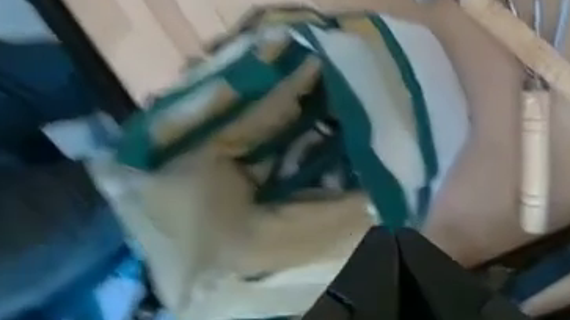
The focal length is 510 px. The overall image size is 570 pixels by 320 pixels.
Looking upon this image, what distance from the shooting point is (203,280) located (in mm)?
319

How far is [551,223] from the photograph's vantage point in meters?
0.320

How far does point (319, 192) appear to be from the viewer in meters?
0.389

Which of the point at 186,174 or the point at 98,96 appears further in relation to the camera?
the point at 98,96

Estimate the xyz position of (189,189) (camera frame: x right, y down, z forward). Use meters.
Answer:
(-0.060, 0.019, 0.337)

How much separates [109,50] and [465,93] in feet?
0.982

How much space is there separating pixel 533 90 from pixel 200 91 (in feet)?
0.630

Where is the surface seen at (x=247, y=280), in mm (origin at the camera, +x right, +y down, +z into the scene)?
(-21, 71, 305)

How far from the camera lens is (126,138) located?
0.289 m

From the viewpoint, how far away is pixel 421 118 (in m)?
0.241

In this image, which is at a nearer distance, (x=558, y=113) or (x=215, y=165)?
(x=558, y=113)

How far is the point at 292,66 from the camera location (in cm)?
24.7

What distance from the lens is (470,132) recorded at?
12.92 inches

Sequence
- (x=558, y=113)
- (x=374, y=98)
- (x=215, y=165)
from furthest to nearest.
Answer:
(x=215, y=165), (x=558, y=113), (x=374, y=98)

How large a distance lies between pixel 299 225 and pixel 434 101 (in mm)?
152

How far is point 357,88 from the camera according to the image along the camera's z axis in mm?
226

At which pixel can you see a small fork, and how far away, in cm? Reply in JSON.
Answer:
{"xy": [537, 120], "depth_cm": 29.1}
